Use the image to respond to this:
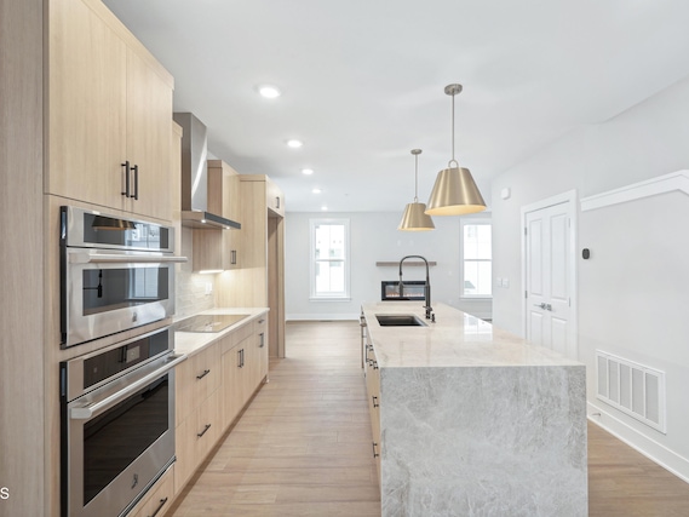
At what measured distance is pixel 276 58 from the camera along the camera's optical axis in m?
2.11

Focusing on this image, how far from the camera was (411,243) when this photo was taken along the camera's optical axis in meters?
8.23

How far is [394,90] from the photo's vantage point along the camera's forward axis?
246 centimetres

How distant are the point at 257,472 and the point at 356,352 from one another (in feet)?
10.3

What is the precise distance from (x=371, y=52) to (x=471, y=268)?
7000 mm

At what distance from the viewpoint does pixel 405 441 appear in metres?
1.56

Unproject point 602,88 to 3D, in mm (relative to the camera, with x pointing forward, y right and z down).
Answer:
(2397, 1849, -1212)

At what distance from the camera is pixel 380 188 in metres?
5.77

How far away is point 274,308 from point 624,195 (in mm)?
4226

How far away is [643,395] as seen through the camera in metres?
2.46

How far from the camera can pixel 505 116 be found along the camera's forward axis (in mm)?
2913

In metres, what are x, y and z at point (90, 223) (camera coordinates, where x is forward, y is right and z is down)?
(1.27, -0.91, -0.13)

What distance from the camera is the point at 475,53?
6.63ft

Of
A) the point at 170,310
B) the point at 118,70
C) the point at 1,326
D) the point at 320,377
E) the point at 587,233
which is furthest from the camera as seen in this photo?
the point at 320,377

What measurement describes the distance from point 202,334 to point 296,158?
7.88ft

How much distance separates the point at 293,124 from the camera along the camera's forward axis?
121 inches

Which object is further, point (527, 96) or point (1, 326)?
point (527, 96)

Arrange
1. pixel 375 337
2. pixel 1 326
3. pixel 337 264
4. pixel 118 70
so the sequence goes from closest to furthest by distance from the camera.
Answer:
pixel 1 326 < pixel 118 70 < pixel 375 337 < pixel 337 264

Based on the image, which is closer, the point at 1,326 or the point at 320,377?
the point at 1,326

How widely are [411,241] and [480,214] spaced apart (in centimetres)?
177

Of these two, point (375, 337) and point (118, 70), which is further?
point (375, 337)

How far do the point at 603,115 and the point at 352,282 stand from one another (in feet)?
19.8

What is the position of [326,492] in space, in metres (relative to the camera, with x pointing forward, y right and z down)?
(2.08, -0.11, 1.41)
